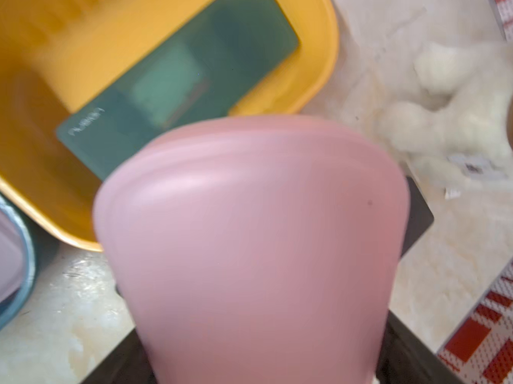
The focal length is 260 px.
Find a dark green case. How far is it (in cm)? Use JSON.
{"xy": [200, 71], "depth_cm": 21.1}
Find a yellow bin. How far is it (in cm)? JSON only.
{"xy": [23, 41], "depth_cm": 18.1}
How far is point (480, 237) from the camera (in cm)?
36.6
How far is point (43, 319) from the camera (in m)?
0.21
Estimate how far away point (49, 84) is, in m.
0.20
